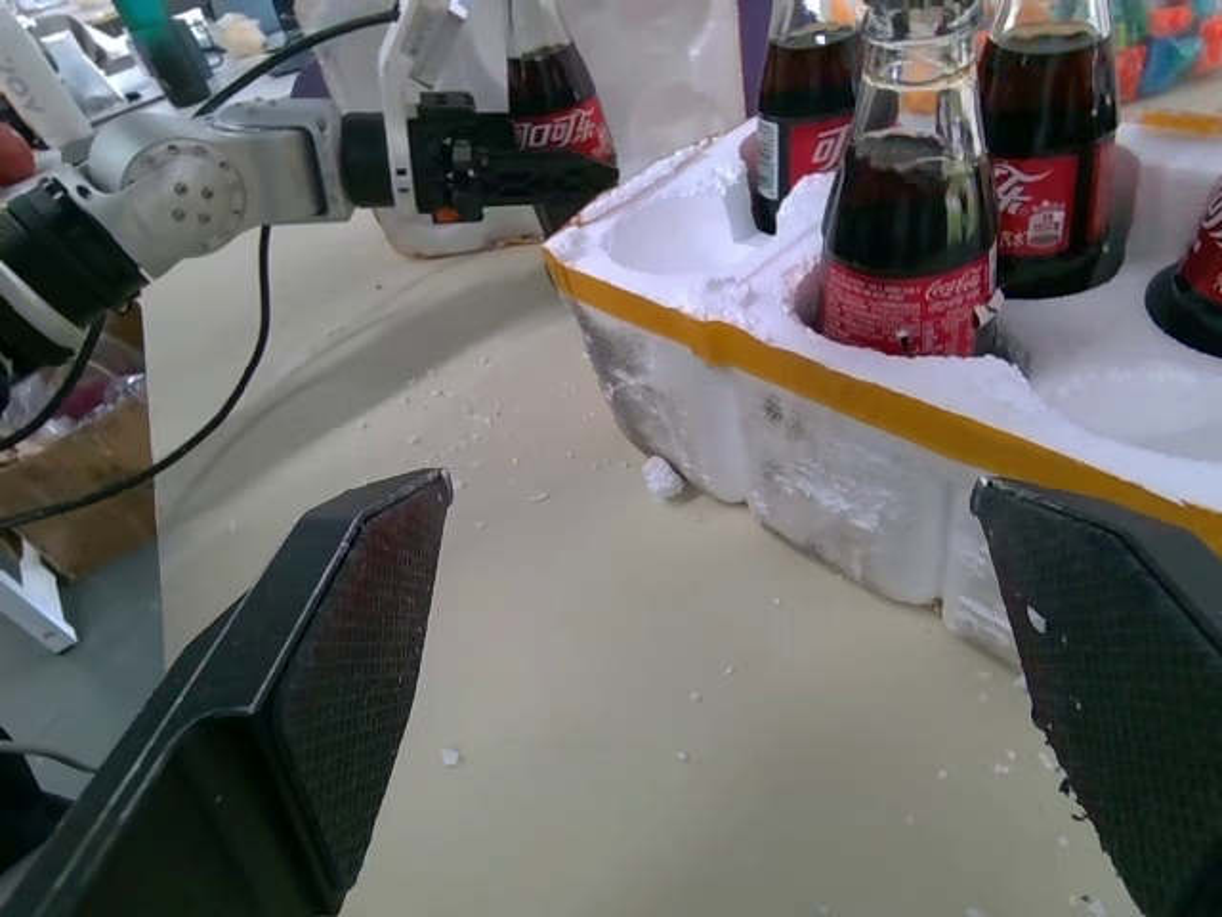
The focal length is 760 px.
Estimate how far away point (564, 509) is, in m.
0.337
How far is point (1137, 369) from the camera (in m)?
0.221
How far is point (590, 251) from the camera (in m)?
0.283
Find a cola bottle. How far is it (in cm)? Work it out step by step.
Location: (909, 224)
Opposite edges: (843, 167), (990, 184)
Apparent size = √((990 − 843)² + (184 − 167)²) = 148 px
True size ≈ 4.0 cm
Distance from the camera = focal length × true size / apparent size = 760 × 4.0 / 148 = 20.5 cm
